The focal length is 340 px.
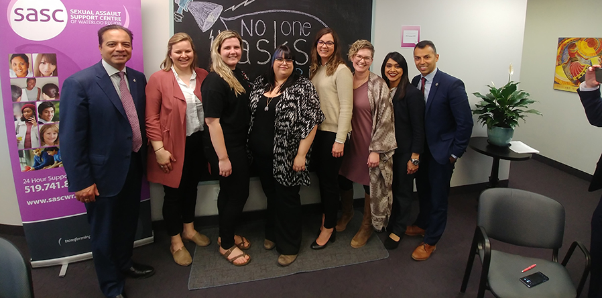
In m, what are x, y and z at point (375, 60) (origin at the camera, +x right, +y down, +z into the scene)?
(0.68, -0.80, 3.09)

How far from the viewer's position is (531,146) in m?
4.87

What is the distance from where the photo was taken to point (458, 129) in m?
2.28

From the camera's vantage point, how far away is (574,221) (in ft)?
10.2

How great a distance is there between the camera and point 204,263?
2.47m

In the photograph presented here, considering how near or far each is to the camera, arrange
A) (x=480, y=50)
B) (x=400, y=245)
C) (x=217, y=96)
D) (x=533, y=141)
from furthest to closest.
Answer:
(x=533, y=141) > (x=480, y=50) > (x=400, y=245) > (x=217, y=96)

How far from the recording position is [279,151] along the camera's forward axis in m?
2.23

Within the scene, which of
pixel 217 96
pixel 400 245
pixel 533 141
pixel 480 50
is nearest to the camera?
pixel 217 96

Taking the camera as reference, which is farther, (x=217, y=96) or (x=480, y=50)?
(x=480, y=50)

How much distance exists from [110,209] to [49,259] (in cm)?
89

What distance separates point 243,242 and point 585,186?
3939 millimetres

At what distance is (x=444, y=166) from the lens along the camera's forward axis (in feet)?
7.89

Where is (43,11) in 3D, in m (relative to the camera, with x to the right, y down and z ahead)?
(-1.57, -0.83, 2.06)

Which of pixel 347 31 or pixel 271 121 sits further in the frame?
pixel 347 31

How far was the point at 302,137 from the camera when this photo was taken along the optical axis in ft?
7.27

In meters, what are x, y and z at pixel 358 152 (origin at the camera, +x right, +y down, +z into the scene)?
(0.43, 0.03, 2.51)

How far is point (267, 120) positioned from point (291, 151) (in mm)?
260

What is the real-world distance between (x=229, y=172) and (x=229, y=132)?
260mm

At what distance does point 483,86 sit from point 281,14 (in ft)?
7.38

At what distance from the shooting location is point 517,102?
3068mm

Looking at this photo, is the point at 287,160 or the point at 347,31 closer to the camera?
the point at 287,160

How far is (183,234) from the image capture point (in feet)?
9.04

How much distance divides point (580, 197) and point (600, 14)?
2048 millimetres
